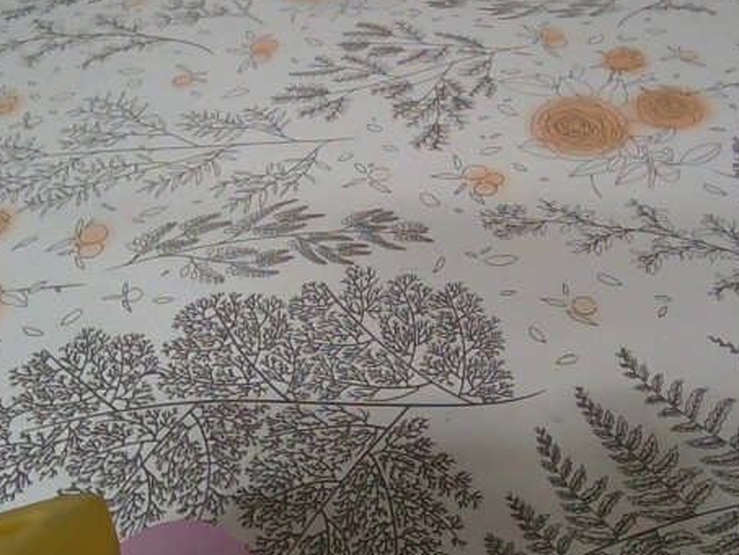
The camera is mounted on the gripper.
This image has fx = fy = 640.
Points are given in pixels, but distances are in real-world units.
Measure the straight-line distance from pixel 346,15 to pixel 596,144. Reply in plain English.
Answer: Pixel 346,15 and pixel 596,144 sit about 153 millimeters from each other.
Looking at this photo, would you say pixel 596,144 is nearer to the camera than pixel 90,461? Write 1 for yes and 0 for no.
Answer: 0
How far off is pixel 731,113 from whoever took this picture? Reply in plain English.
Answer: In camera coordinates, pixel 731,113 has a depth of 254 millimeters.
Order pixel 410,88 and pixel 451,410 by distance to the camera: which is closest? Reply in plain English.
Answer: Of pixel 410,88 and pixel 451,410, the lower depth value goes to pixel 451,410.
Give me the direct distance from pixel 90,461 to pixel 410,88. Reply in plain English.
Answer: The vector from pixel 90,461 to pixel 410,88 has a length of 193 millimeters.
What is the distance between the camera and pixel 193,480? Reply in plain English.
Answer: The distance between the lens and pixel 193,480 is 176 millimeters.
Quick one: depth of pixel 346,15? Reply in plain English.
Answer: From the lens, pixel 346,15 is about 328 millimeters away.
